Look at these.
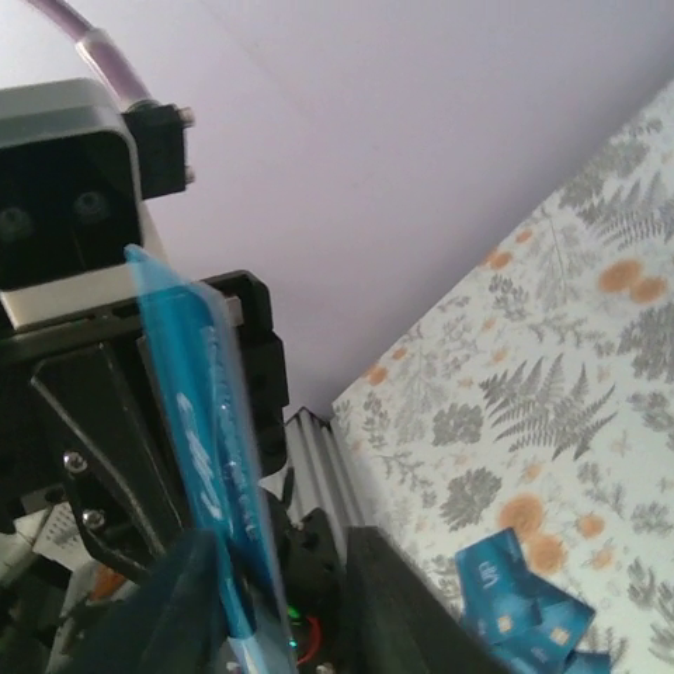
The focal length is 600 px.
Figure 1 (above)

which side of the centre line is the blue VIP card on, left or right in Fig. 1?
Right
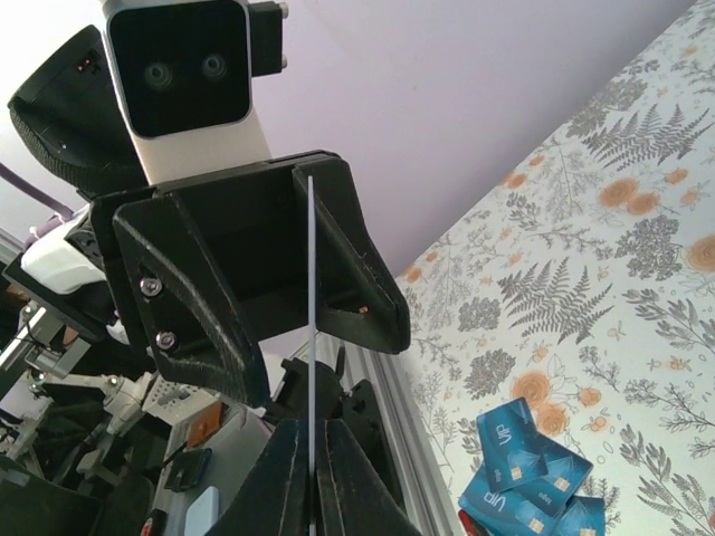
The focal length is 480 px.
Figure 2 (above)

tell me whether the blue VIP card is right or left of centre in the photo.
Right
